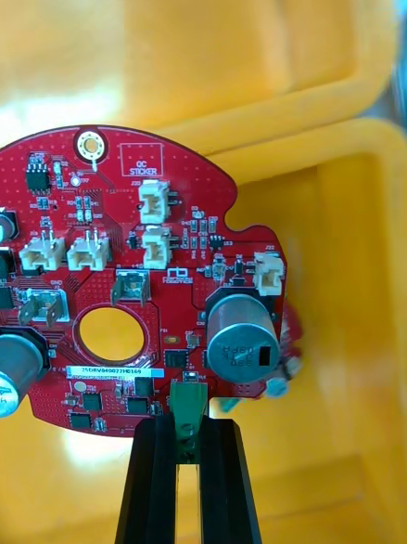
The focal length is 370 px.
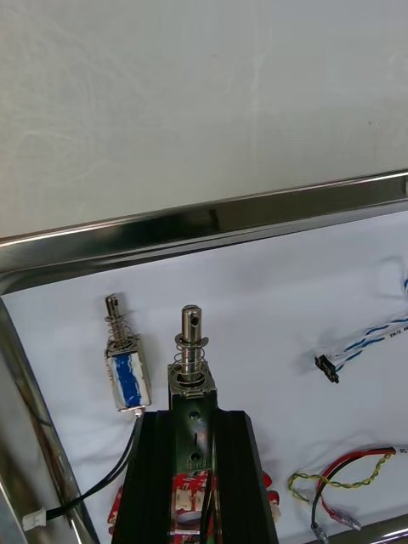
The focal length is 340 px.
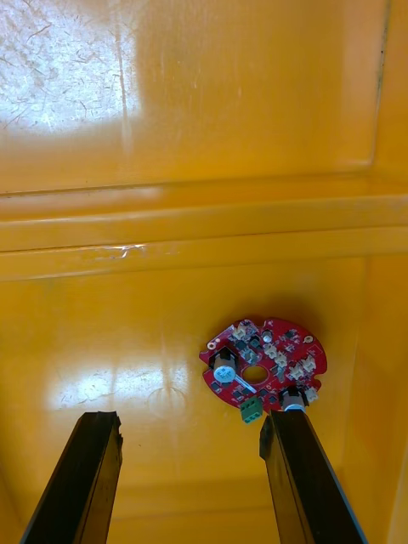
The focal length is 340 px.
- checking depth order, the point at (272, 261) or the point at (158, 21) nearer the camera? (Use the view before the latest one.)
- the point at (158, 21)
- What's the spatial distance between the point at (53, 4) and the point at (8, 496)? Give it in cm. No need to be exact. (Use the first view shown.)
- 33 cm or so.
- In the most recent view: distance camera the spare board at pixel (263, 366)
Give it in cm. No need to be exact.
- Approximately 25 cm.
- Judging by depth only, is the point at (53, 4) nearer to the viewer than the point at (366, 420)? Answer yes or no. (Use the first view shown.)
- yes
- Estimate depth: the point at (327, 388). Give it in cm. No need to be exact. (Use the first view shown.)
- Maybe 26 cm.
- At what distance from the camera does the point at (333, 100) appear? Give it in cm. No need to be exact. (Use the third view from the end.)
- 15 cm, roughly.
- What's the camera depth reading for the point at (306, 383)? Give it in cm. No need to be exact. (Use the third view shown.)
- The depth is 25 cm.
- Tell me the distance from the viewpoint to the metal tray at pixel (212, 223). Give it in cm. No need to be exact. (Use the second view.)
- Estimated at 12 cm.
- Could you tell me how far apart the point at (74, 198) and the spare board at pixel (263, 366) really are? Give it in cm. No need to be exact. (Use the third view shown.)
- About 17 cm, straight-line.
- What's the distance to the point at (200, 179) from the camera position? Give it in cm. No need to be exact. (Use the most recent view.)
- The camera is 21 cm from the point at (200, 179).
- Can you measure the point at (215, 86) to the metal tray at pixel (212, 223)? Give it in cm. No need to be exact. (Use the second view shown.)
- roughly 6 cm
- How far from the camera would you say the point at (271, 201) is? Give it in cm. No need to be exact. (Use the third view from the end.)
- Looks like 22 cm.
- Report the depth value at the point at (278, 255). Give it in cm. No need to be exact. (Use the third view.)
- The point at (278, 255) sits about 16 cm away.
